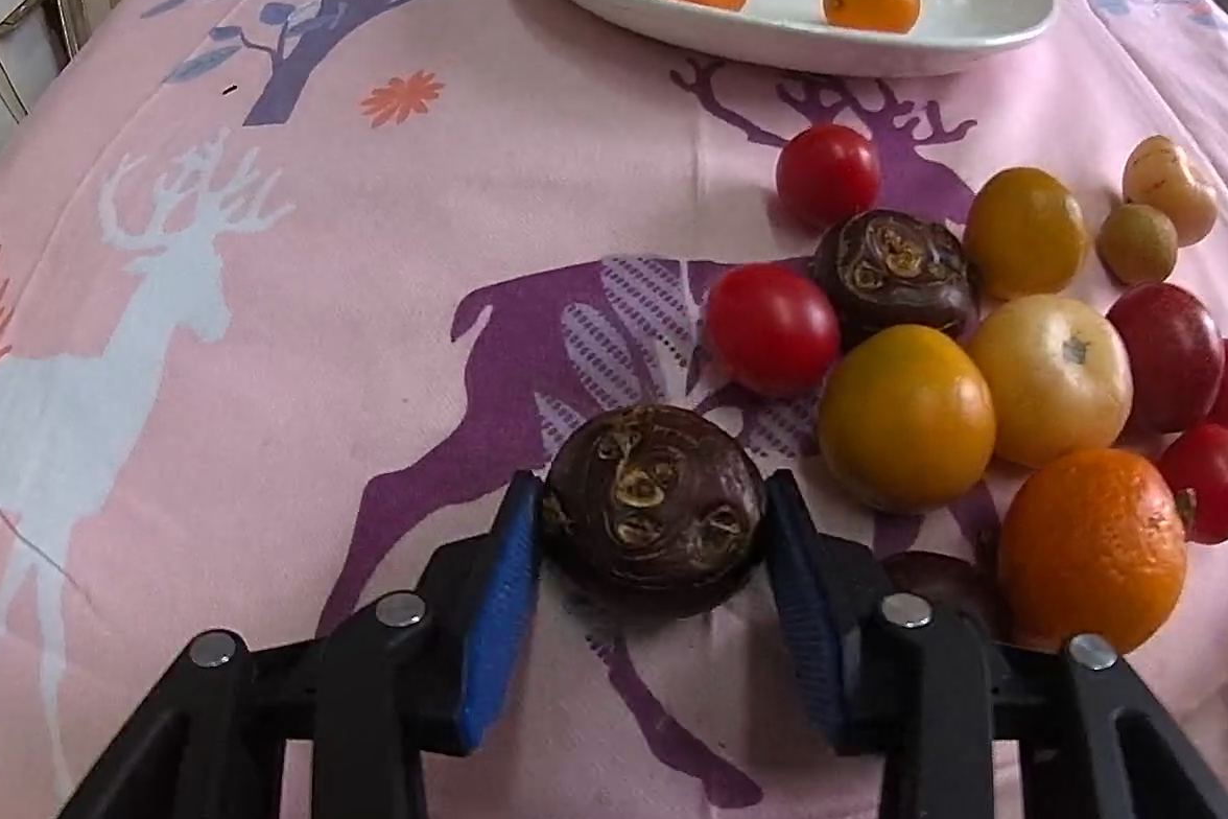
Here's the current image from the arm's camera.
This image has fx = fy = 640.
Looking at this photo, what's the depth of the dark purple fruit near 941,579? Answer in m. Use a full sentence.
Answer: Relative to the camera, the dark purple fruit near 941,579 sits at a depth of 0.103 m.
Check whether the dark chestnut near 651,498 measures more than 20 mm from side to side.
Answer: Yes
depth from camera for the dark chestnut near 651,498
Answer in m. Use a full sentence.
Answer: From the viewpoint of this photo, the dark chestnut near 651,498 is 0.108 m away.
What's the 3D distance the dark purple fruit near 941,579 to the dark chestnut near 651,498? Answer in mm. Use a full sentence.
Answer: Going straight from the dark purple fruit near 941,579 to the dark chestnut near 651,498 covers 56 mm.
